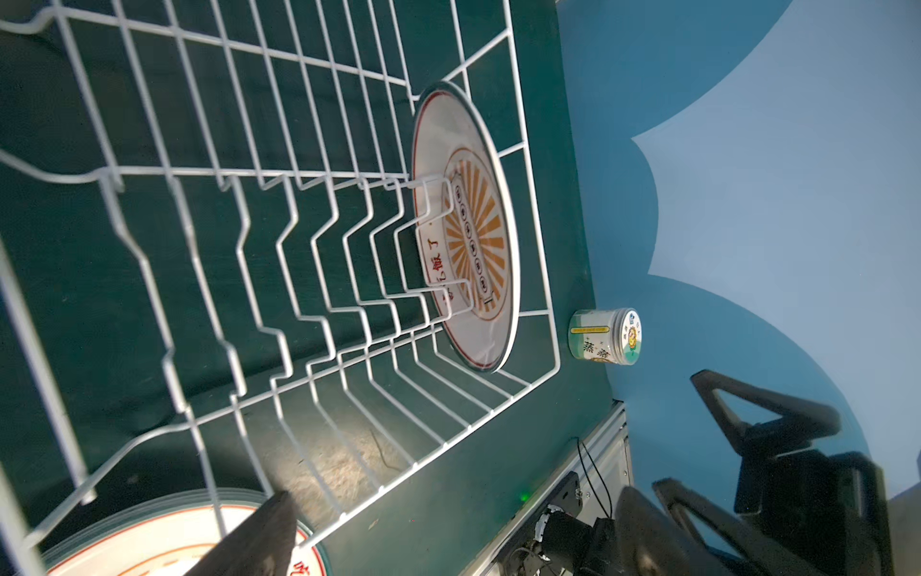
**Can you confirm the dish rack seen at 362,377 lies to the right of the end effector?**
no

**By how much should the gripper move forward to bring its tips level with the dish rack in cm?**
18.7 centimetres

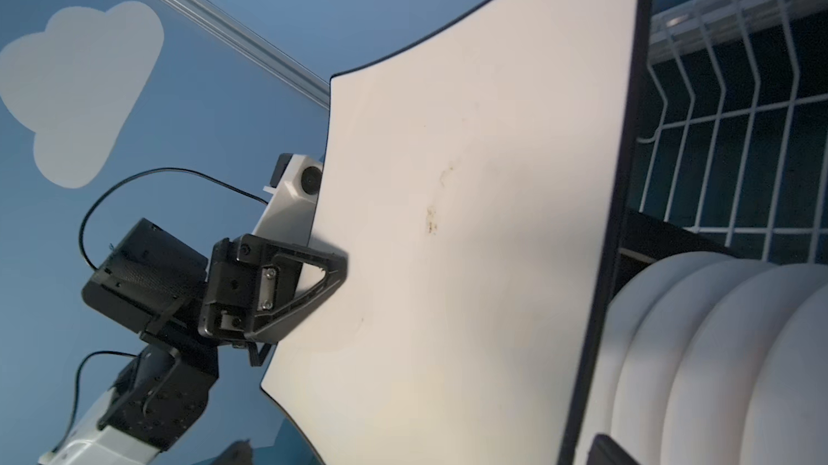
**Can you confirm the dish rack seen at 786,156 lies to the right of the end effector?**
yes

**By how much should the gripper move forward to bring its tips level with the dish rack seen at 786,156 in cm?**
24.6 centimetres

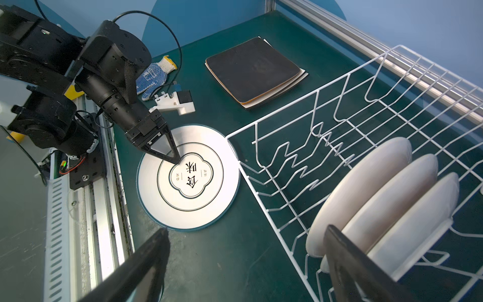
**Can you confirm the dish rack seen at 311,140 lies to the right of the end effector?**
yes

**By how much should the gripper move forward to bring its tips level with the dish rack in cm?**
28.7 centimetres

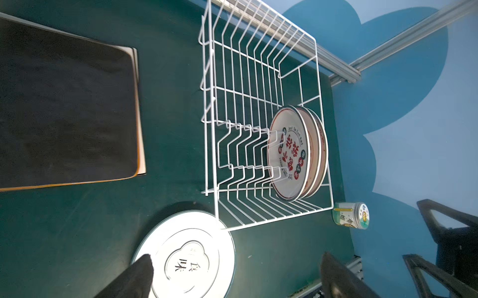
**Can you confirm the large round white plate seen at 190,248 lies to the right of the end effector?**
no

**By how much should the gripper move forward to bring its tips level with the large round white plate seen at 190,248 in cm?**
16.6 centimetres

